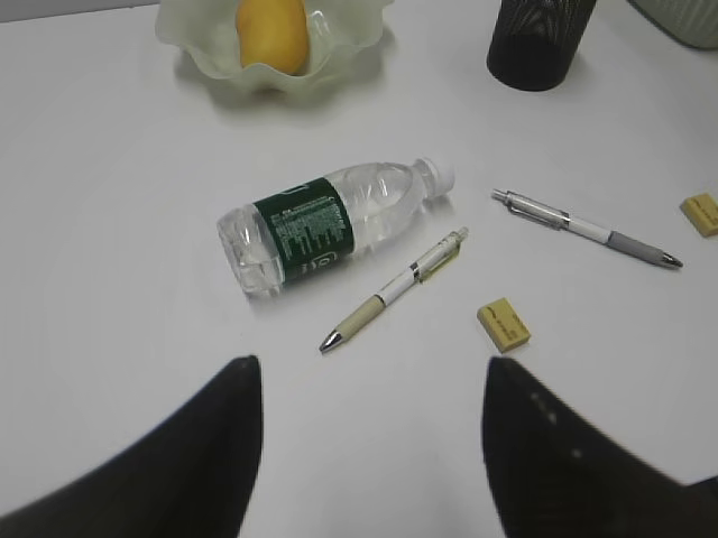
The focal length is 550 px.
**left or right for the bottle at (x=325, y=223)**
left

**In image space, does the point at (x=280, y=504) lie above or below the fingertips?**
below

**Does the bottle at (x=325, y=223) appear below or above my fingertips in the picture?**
above

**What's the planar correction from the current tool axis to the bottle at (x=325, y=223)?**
27 millimeters to the left and 41 millimeters down

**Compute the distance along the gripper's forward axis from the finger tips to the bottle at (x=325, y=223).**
roughly 249 millimeters

